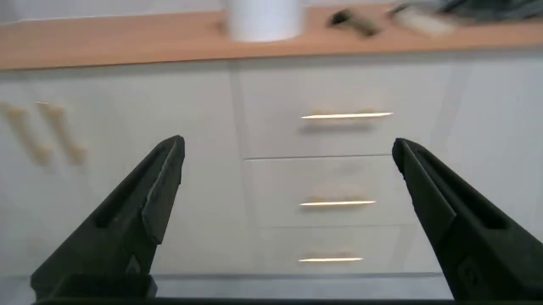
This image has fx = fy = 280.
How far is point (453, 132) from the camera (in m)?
0.579
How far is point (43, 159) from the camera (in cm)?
60.6
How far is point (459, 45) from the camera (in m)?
0.464
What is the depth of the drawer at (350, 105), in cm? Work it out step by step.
Real size ~ 38.3 cm
Edges: (245, 109), (442, 103)
Size in pixels = sqrt((442 - 245)**2 + (109 - 103)**2) = 197 px
Depth = focal length * real size / size in pixels = 280 * 38.3 / 197 = 54.4 cm
